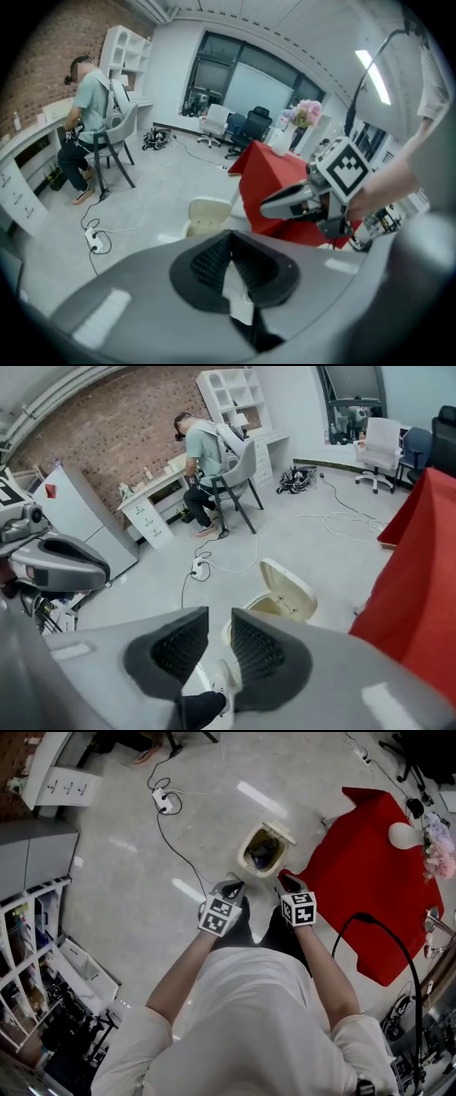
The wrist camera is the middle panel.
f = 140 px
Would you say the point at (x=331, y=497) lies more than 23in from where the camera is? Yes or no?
yes
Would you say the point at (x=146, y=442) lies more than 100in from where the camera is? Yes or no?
no
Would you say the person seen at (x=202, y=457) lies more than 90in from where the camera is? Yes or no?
no
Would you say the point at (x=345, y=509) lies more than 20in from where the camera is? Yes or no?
yes
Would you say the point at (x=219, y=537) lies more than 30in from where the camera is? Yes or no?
yes
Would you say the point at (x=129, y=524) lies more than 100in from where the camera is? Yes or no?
no
